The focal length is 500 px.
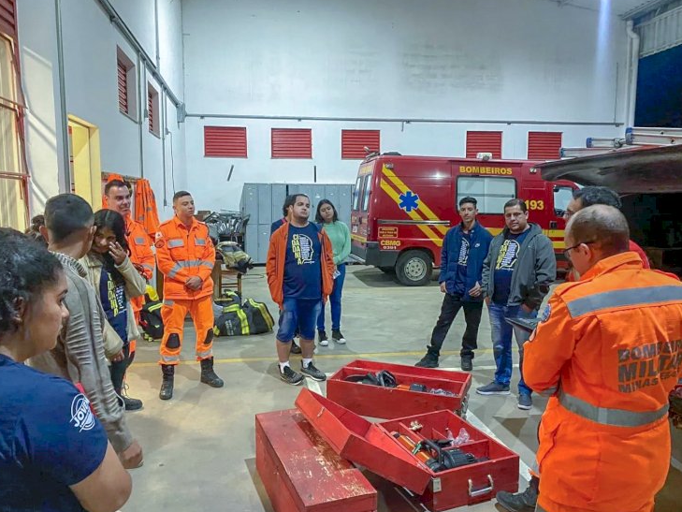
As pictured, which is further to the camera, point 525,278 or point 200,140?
point 200,140

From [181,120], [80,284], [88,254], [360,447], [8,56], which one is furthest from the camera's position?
[181,120]

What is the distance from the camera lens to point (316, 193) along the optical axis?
11856 mm

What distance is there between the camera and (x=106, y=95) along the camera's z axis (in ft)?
19.5

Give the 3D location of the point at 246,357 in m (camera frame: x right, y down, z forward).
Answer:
(-0.97, 1.04, 5.08)

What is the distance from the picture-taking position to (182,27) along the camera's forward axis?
1214 cm

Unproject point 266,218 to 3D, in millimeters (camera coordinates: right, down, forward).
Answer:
(-1758, -879, 11684)

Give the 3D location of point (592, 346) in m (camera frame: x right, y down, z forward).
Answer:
(0.77, 0.28, 1.52)

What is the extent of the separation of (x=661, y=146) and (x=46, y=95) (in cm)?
435

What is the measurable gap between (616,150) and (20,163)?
4.19 metres

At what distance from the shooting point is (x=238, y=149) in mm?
12626

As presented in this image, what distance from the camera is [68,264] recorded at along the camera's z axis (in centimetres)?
182

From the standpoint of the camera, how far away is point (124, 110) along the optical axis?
23.6 feet

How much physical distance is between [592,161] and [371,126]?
10.3m

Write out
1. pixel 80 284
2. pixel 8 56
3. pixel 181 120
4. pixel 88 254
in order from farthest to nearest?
pixel 181 120 → pixel 8 56 → pixel 88 254 → pixel 80 284

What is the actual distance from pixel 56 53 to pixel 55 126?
0.70 metres

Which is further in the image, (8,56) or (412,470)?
(8,56)

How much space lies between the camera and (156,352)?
17.1 feet

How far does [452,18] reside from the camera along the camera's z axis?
12.9 m

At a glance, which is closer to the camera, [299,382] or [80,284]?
[80,284]

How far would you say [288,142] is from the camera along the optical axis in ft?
41.8

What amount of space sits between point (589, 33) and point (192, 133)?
10.8 meters

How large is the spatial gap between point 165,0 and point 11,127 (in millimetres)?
7136
